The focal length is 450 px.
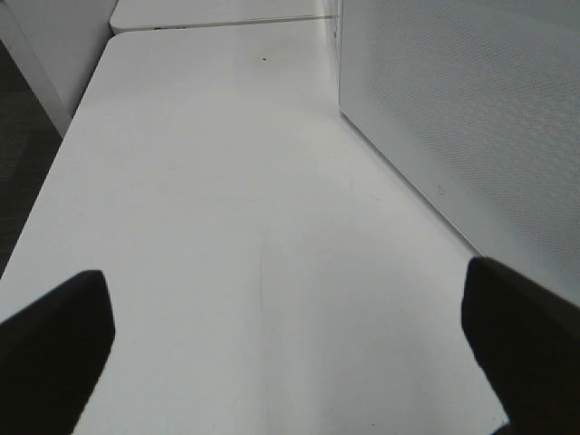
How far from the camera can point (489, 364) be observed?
0.11 m

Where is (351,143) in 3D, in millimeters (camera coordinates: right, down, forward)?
(73, -63, 520)

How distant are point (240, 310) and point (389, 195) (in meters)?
0.19

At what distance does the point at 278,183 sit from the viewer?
489 millimetres

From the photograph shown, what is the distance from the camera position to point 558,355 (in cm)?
8.4

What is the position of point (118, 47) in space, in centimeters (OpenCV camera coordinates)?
(-25.8, -22.7, 68.4)

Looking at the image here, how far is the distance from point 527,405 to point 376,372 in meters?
0.28

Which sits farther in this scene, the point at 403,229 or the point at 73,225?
the point at 73,225

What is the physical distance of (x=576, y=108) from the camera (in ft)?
0.86

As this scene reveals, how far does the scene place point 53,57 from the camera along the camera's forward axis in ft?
1.83

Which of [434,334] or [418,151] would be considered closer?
[434,334]

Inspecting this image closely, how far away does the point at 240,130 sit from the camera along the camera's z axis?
1.793 ft

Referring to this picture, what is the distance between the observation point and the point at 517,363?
0.10m

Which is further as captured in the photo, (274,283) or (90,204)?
(90,204)

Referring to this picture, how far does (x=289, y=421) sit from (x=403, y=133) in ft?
0.90

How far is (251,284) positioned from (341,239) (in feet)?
0.32

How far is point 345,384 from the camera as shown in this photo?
13.87 inches
